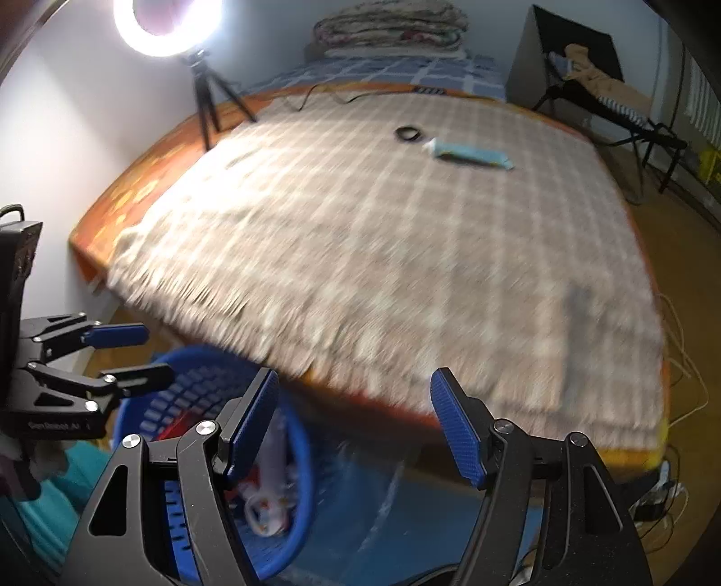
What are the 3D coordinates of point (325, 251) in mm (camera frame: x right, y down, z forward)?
(-24, -39, 225)

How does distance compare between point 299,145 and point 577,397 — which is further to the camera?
point 299,145

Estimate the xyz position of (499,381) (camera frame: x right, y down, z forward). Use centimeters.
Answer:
(9.3, 5.3, 15.6)

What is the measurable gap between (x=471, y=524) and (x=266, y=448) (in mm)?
349

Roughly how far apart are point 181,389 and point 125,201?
0.433 meters

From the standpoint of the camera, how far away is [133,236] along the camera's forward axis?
0.293 metres

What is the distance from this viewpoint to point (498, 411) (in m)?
0.147

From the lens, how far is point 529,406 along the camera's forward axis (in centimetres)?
14.4

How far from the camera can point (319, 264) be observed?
219 mm

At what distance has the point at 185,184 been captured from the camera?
341mm

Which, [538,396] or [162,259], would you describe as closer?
[538,396]

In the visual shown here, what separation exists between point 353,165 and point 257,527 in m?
0.496

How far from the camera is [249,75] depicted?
860 millimetres

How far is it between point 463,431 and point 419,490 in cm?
39.4

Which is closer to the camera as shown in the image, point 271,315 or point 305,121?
point 271,315

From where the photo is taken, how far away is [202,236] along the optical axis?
26.3cm

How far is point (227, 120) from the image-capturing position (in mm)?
520

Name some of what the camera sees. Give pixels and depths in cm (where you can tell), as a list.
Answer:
- teal tube [468, 155]: 27.0 cm
- blue mat [373, 504]: 34.7 cm
- folded bedding [387, 25]
- black ring [409, 133]
- ring light [167, 17]
